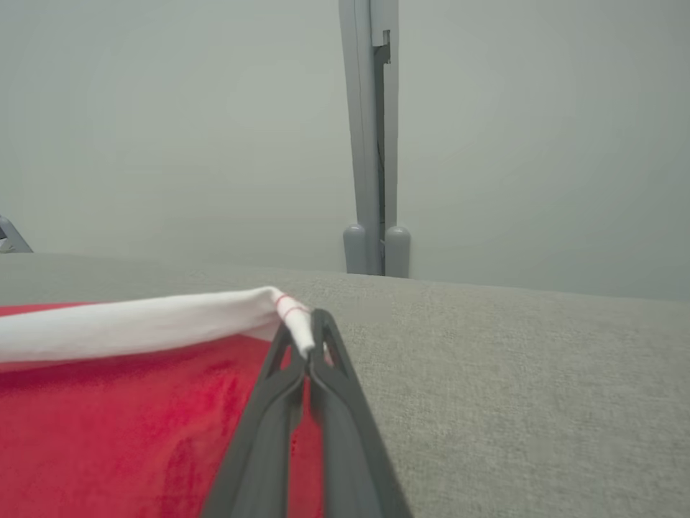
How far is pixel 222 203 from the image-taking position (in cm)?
66.6

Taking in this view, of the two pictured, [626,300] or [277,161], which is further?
[277,161]

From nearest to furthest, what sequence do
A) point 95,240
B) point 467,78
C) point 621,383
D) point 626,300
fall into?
1. point 621,383
2. point 626,300
3. point 467,78
4. point 95,240

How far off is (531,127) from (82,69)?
27.61 inches

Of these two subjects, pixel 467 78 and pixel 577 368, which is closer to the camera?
pixel 577 368

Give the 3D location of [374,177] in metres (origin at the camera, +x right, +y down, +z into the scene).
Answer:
(0.041, -0.127, 0.576)

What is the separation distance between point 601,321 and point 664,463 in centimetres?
10.0

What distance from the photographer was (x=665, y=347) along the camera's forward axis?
22.1 cm

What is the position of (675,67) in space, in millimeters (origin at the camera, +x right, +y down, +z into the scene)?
(342, -199, 410)

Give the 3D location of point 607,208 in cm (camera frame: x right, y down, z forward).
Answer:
(34.0, -6.5, 51.0)

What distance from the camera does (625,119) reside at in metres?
0.449

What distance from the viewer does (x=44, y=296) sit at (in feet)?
1.001

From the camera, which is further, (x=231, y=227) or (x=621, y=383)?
(x=231, y=227)

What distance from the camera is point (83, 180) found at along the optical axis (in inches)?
28.38

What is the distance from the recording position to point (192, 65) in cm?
52.8

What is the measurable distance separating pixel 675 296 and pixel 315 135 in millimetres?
573

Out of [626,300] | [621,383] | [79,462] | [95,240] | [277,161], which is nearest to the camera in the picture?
[79,462]

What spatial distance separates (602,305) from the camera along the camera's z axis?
0.853 ft

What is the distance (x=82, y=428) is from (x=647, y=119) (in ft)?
1.981

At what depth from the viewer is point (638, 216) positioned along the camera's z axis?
0.507 meters

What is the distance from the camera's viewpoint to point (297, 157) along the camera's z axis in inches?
22.75

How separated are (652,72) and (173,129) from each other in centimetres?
64.8

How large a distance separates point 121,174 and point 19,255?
0.333 m
